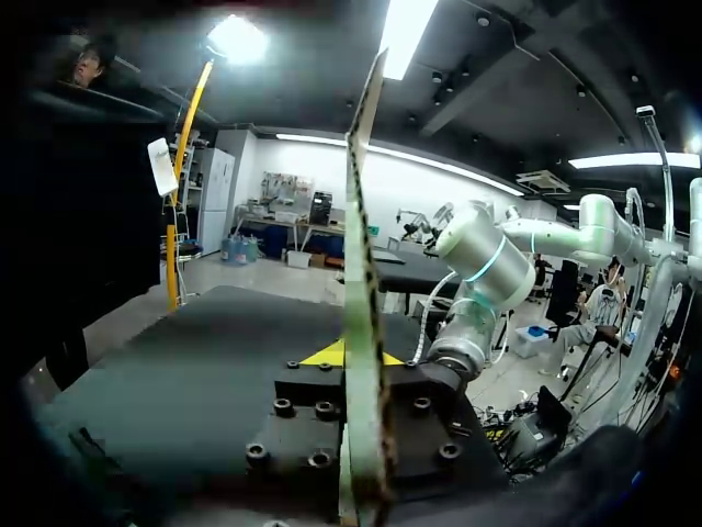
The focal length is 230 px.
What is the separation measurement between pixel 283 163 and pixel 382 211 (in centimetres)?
242.5

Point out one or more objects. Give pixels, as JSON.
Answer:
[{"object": "cardboard", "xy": [362, 220]}]

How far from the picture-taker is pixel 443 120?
3216 millimetres

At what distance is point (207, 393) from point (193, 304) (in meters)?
0.343

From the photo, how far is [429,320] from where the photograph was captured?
80.86 inches

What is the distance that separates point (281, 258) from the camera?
14.159 ft

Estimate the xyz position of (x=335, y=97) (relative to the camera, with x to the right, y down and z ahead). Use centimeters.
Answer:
(-33.1, -297.4, 354.2)

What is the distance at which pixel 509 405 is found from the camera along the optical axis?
1142mm

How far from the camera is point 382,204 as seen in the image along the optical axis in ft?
15.893

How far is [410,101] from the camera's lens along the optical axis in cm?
337.9

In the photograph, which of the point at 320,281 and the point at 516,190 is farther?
the point at 516,190

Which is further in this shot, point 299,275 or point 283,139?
point 283,139

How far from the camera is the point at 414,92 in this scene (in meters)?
3.056

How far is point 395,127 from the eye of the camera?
4.275 meters

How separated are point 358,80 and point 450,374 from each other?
400.4 cm

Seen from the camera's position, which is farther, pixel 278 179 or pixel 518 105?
pixel 278 179

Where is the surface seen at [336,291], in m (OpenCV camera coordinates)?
(-0.179, 0.357, 2.448)

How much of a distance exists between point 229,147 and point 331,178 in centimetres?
234.0
